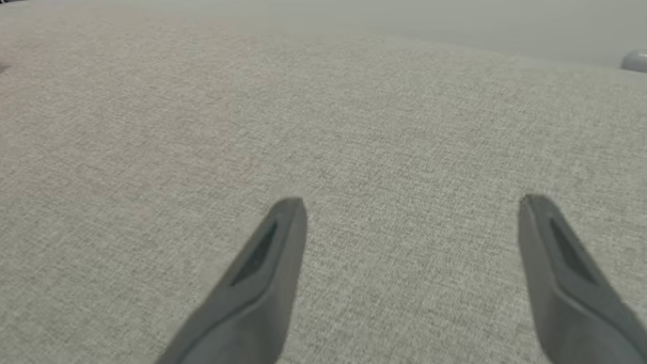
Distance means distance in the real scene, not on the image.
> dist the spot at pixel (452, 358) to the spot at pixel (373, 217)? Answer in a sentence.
The direct distance between the spot at pixel (452, 358) and the spot at pixel (373, 217) works out to 6.5 cm.
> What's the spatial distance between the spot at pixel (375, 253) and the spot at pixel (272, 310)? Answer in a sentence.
distance from the spot at pixel (375, 253) to the spot at pixel (272, 310) is roughly 10.3 cm
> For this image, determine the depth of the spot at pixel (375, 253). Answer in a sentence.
From the lens, the spot at pixel (375, 253) is about 18.6 cm away.
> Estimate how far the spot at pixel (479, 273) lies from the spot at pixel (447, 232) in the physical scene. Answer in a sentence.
The direct distance between the spot at pixel (447, 232) and the spot at pixel (479, 273) works out to 2.2 cm.
